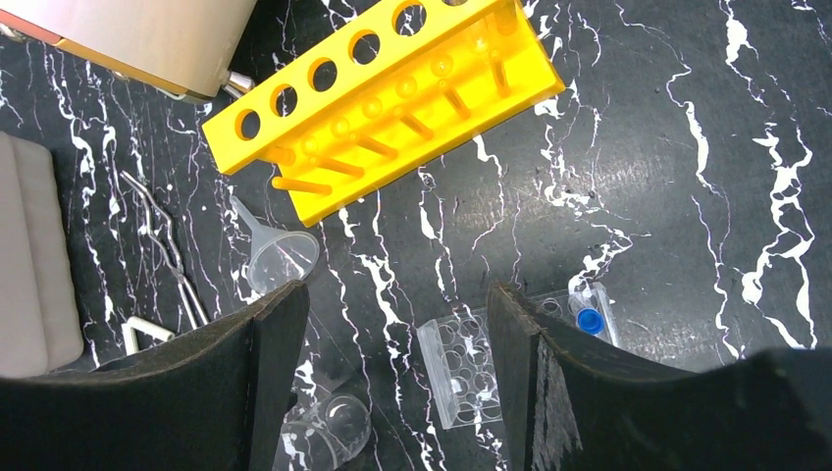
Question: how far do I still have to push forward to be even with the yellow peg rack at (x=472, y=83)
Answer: Approx. 0.207 meters

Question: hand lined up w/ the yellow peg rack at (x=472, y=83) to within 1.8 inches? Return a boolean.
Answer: False

